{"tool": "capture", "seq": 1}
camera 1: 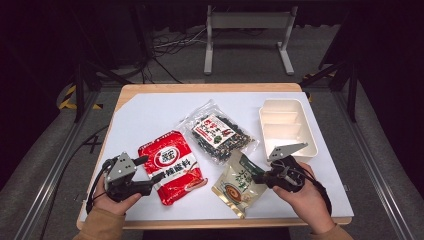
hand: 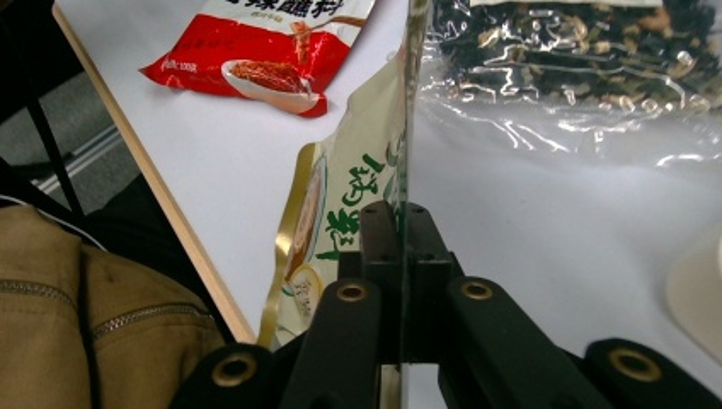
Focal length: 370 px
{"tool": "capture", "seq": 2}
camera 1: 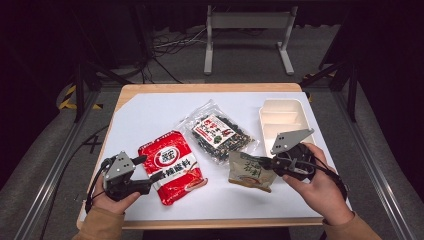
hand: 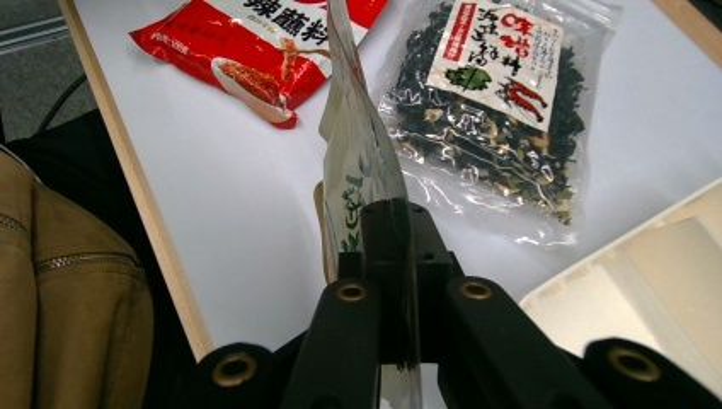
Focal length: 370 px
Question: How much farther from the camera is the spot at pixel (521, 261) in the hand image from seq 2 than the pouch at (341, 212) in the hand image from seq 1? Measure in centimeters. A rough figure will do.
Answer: 11 cm.

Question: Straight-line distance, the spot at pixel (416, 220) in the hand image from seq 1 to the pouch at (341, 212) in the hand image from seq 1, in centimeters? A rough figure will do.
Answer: Approximately 6 cm.

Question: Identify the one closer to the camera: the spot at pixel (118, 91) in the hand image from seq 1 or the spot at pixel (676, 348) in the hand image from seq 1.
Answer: The spot at pixel (676, 348) in the hand image from seq 1.

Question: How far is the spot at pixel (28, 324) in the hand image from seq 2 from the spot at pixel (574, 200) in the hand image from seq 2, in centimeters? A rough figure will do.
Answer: Approximately 36 cm.

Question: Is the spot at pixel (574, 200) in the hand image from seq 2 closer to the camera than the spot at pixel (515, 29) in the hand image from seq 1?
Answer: No.

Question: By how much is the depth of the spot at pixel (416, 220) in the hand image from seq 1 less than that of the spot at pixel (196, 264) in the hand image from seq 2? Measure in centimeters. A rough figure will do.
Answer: 15 cm.

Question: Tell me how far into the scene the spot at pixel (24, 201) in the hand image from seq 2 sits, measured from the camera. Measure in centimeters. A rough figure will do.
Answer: Approximately 23 cm.

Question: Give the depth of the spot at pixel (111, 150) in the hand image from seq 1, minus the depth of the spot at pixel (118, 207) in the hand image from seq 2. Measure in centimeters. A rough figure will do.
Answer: 88 cm.

